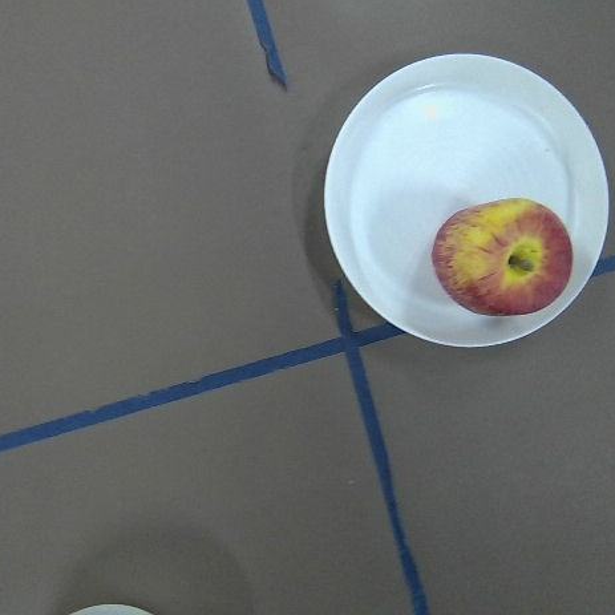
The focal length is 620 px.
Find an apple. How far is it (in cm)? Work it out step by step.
Location: (502, 253)
Endpoints: (502, 199), (502, 315)
Apparent size = 315 - 199 = 116 px
Actual size: about 6.6 cm
Depth = focal length * actual size / apparent size = 620 * 6.6 / 116 = 35.3 cm
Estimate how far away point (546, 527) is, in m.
0.399
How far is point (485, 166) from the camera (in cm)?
40.5
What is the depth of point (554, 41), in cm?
42.0
